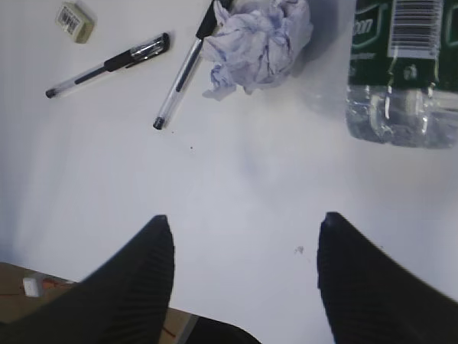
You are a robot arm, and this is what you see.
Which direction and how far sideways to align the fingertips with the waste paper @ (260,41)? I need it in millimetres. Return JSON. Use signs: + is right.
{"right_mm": 13}

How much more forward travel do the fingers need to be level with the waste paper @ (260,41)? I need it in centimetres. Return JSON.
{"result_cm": 12.2}

